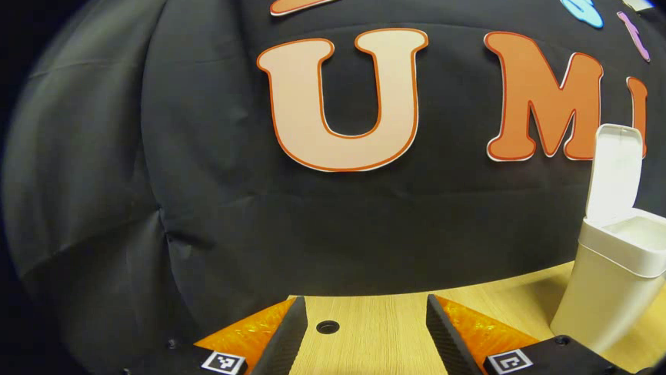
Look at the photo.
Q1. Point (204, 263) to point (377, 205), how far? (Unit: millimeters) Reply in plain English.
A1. About 452 millimeters.

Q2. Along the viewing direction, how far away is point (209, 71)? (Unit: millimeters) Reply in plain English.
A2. Somewhere near 470 millimeters.

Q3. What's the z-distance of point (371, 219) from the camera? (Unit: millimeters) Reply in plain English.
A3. Somewhere near 532 millimeters.

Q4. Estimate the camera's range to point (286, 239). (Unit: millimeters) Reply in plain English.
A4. About 592 millimeters from the camera.

